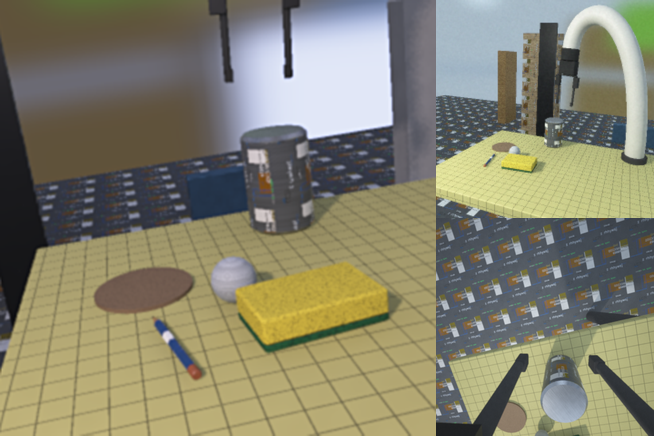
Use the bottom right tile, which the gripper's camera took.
1. what is distance of the can seen at <563, 390> to the camera
(Unit: mm) Digits only.
179
2. Kindly provide the distance between the coaster seen at <512, 418> and the can seen at <563, 390>. (Unit: mm) Digits only.
238
3. Of the two, point <439, 421> and point <585, 347>, which is closest to the camera?
point <585, 347>
4. closest to cam between the coaster seen at <512, 418> and point <497, 325>?
coaster seen at <512, 418>
5. Depth estimate for point <556, 231>, please. (Unit: mm) Digits only.
985
6. In this image, which is closer: point <453, 311> or point <601, 229>?
point <601, 229>
7. the depth at point <600, 276> in mm? Digits only.
1011
8. dist point <585, 347> to point <497, 325> in mm? Digits only.
1046
